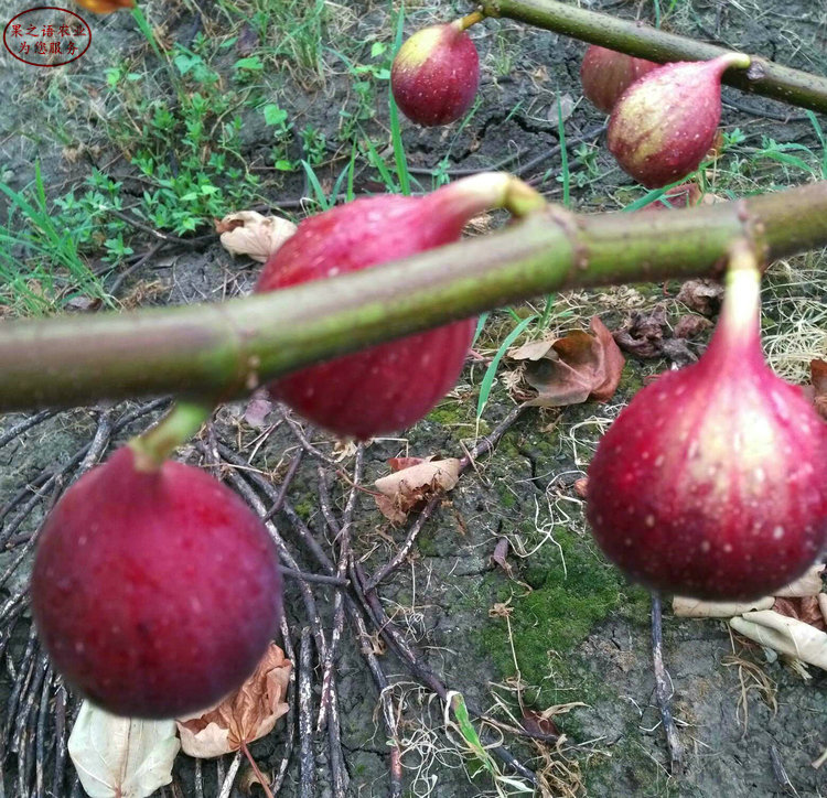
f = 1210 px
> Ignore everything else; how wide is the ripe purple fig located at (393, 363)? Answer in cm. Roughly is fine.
Probably around 4 centimeters.
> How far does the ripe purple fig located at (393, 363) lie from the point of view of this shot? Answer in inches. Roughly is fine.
10 inches or so.
